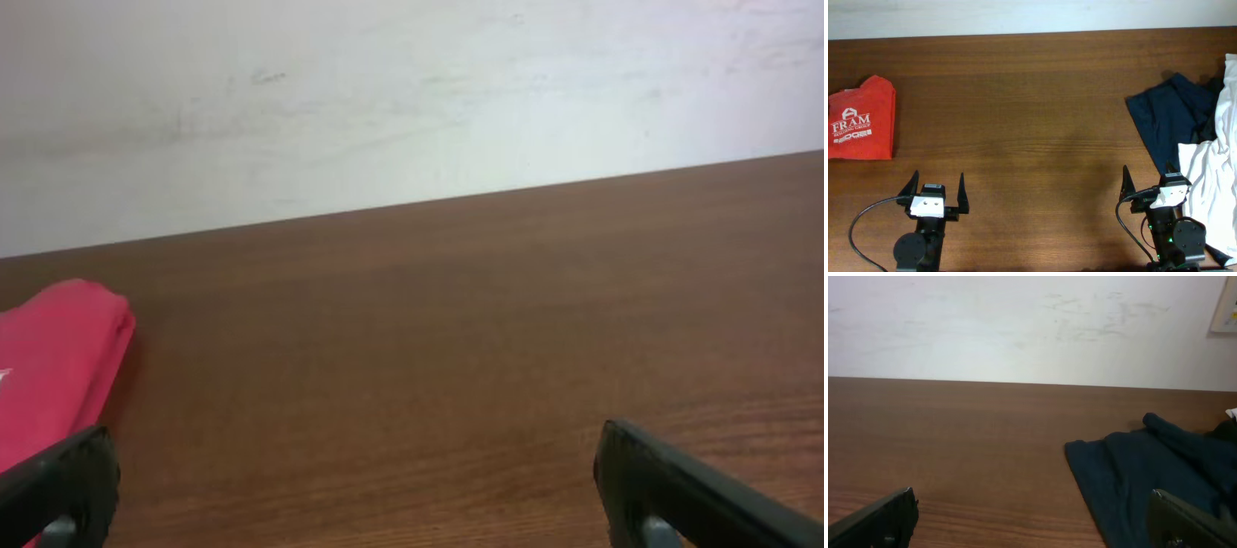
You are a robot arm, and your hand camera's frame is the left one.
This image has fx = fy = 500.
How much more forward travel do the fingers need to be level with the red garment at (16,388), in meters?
Approximately 0.192 m.
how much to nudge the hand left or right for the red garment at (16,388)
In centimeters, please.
23.2 cm to the left, roughly.
